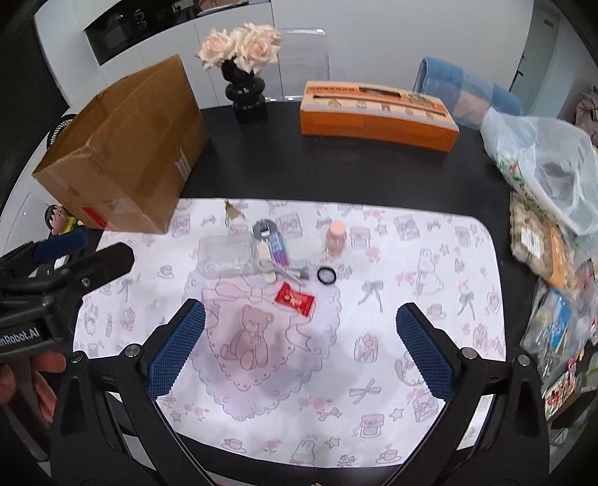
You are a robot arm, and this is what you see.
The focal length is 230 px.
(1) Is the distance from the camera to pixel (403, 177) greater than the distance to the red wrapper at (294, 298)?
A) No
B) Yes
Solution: B
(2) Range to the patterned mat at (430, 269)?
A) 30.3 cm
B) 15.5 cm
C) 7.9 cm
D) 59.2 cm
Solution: A
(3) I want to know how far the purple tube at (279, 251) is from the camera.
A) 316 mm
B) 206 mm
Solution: A
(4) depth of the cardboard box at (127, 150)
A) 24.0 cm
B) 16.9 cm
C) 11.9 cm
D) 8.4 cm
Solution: A
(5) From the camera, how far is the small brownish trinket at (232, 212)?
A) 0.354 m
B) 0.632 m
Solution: A
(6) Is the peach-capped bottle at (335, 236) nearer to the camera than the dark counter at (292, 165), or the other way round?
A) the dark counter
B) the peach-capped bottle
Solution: B
